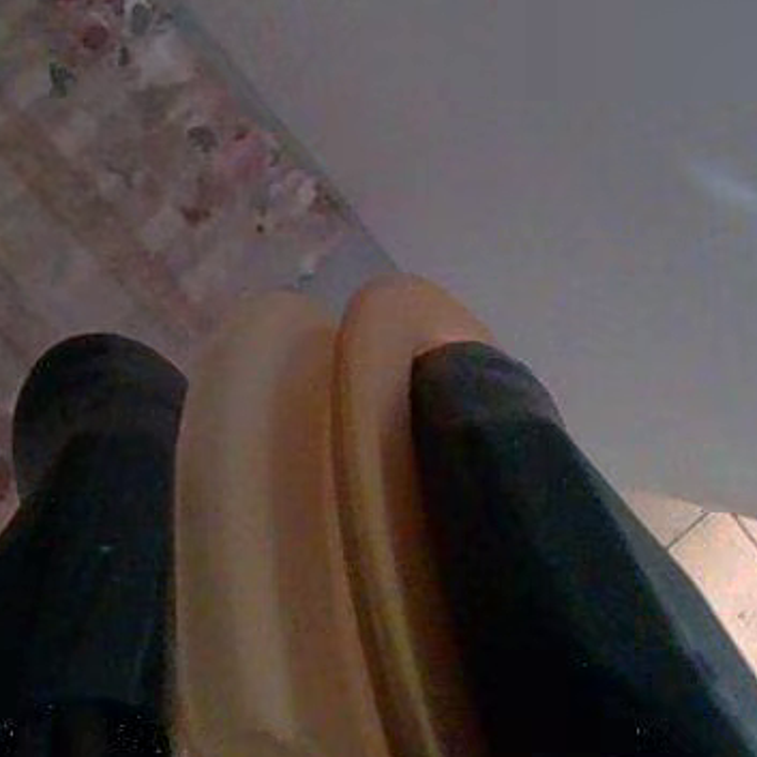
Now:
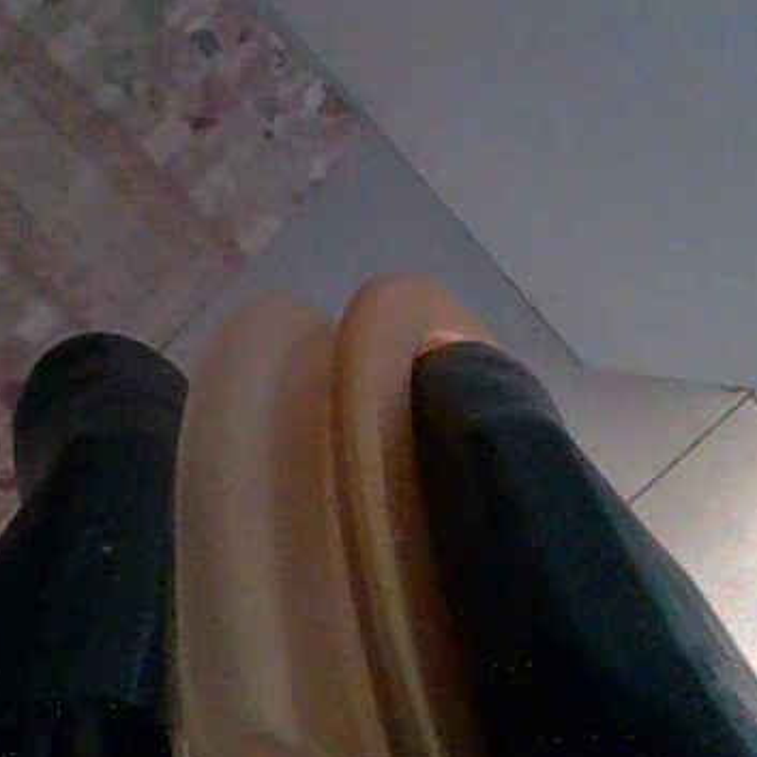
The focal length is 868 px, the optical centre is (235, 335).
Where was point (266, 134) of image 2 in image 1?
[258, 228]
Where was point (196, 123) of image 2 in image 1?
[190, 214]
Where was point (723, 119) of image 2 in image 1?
[677, 272]
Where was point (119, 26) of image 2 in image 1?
[120, 119]
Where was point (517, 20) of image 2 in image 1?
[493, 158]
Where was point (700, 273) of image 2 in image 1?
[661, 400]
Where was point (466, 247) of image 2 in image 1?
hidden
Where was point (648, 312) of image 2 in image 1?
[616, 427]
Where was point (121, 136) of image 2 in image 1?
[117, 223]
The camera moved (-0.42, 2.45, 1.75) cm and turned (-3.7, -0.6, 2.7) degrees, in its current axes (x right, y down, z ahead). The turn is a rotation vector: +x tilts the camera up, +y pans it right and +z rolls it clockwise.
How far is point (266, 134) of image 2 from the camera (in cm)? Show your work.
Match in image 1: (258, 228)
Lens distortion: small
Corrected for the turn = (258, 228) rotated by (3.7, 0.6, -2.7) degrees = (261, 169)
Disparity in y = 169 − 134 = 35 px
Pixels from centre = 169 − 335 = -166 px
Depth = (focal length × move down − pixels from centre × move ahead) ÷ disparity = (868 × 2.45 − (-166) × 1.75) ÷ 35 = (2126.6 − (-290.5)) ÷ 35 = 2417.1 ÷ 35 = 69.1 cm
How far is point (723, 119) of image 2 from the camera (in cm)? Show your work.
Match in image 1: (677, 272)
Lens distortion: small
Corrected for the turn = (677, 272) rotated by (3.7, 0.6, -2.7) degrees = (687, 194)
Disparity in y = 194 − 119 = 75 px
Pixels from centre = 194 − 335 = -141 px
Depth = (focal length × move down − pixels from centre × move ahead) ÷ disparity = (868 × 2.45 − (-141) × 1.75) ÷ 75 = (2126.6 − (-246.75)) ÷ 75 = 2373.35 ÷ 75 = 31.6 cm
